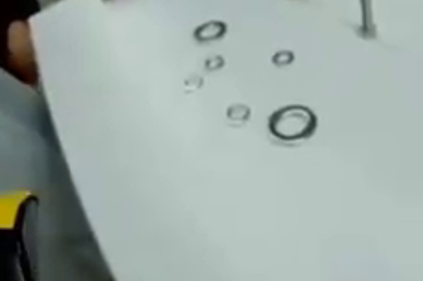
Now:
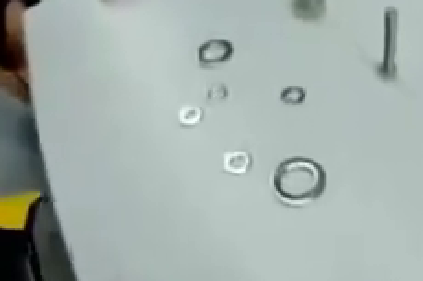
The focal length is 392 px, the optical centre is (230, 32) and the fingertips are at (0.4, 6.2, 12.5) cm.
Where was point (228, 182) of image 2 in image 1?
[227, 132]
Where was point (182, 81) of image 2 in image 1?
[181, 58]
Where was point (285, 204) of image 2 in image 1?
[281, 144]
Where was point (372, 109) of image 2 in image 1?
[357, 65]
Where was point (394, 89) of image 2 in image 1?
[377, 46]
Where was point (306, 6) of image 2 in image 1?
out of view
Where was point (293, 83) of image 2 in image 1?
[282, 48]
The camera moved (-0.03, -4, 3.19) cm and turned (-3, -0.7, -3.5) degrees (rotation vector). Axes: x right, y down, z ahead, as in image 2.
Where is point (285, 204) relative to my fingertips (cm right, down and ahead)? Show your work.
Match in image 1: (281, 144)
Lens distortion: too large to triangulate
Depth by eye ≈ 21.7 cm
Right of the camera ≈ 3.3 cm
Down from the camera ≈ 10.3 cm
From the fingertips = (right, down, depth) − fingertips = (3.3, 10.3, 21.7) − (0.4, 6.2, 12.5) = (2.9, 4.1, 9.2) cm
Between the fingers? no
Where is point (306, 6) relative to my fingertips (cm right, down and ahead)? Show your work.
Match in image 1: out of view, so can't triangulate
Depth by eye ≈ 35.9 cm
Right of the camera = (x − centre x) × depth ÷ focal length = (306 − 230) × 35.9 ÷ 392 = 7.0 cm
Down from the camera = (y − centre y) × depth ÷ focal length = (6 − 32) × 35.9 ÷ 392 = -2.4 cm
From the fingertips = (right, down, depth) − fingertips = (7.0, -2.4, 35.9) − (0.4, 6.2, 12.5) = (6.6, -8.6, 23.4) cm
Between the fingers? no
